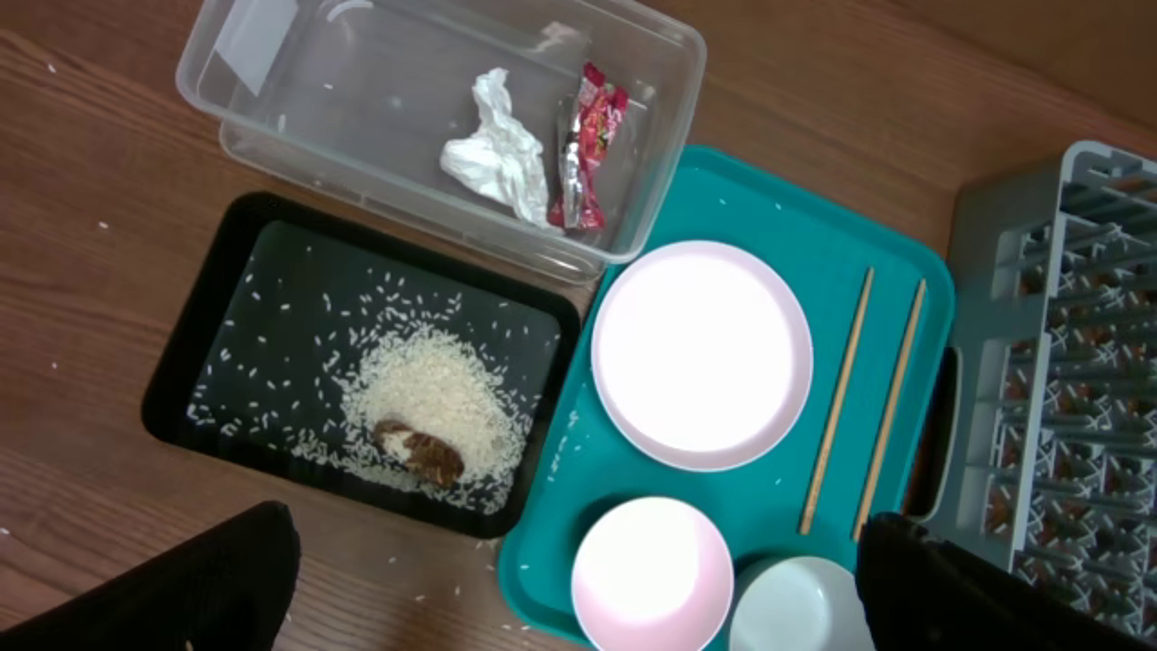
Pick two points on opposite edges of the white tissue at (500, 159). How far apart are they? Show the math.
Actual size ≈ 6.8 cm
Opposite edges: (457, 179), (538, 142)
Size in pixels = √((538 - 457)² + (179 - 142)²) = 89 px
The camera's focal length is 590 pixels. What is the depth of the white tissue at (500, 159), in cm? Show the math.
Depth = focal length × actual size / size in pixels = 590 × 6.8 / 89 = 45.1 cm
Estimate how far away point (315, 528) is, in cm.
43.4
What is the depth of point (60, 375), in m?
0.416
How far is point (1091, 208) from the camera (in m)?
0.521
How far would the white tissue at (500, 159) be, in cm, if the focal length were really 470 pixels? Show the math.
Depth = focal length × actual size / size in pixels = 470 × 6.8 / 89 = 35.9 cm
